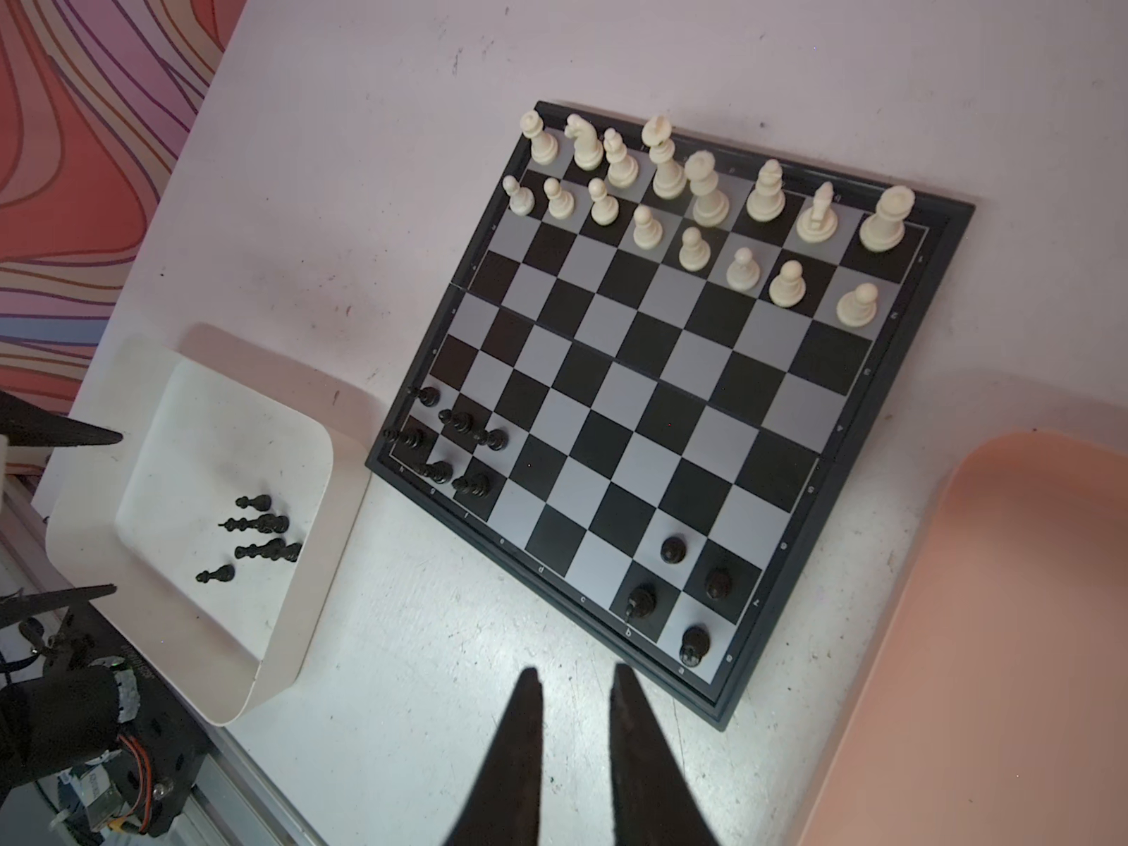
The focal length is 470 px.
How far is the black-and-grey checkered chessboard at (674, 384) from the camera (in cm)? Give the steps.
Physical span ~ 24.4 cm
Edges: (455, 279), (848, 467)
Span in pixels = sqrt((848 - 455)**2 + (467 - 279)**2) = 436 px
Distance = focal length * physical span / span in pixels = 470 * 24.4 / 436 = 26.3 cm
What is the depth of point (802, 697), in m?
0.223
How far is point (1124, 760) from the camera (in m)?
0.181
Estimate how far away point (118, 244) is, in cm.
52.4
